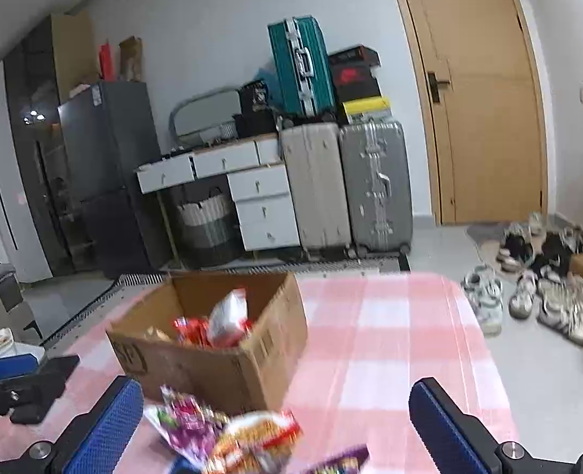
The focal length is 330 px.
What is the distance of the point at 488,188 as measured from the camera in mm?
2272

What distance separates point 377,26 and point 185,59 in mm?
1527

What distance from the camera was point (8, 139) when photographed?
2.448 meters

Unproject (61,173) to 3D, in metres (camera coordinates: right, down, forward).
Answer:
(-2.066, -0.668, 2.455)

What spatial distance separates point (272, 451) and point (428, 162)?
245.7 cm

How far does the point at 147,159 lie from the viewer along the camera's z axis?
2454 millimetres

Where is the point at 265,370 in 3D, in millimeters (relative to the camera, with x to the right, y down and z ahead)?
(-27, 144, 336)

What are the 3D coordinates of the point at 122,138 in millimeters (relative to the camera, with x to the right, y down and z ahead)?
(-1260, -792, 2212)

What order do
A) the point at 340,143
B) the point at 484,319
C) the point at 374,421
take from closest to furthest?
the point at 374,421
the point at 484,319
the point at 340,143

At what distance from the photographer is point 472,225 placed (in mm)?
2339

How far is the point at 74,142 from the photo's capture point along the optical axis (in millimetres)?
2243

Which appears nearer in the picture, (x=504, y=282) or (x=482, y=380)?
(x=482, y=380)

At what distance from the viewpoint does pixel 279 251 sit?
230.3 cm

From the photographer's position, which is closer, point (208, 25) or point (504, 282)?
point (504, 282)

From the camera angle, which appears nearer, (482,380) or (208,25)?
(482,380)

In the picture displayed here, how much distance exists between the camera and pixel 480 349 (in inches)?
15.02

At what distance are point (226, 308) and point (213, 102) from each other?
2385 millimetres

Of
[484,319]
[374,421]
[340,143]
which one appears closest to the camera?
[374,421]

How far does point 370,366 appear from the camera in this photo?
39.7 centimetres

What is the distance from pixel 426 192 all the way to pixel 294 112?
1168mm

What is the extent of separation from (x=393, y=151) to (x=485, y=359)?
1.689m

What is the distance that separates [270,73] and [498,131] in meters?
1.755

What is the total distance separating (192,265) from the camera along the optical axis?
2.411 meters
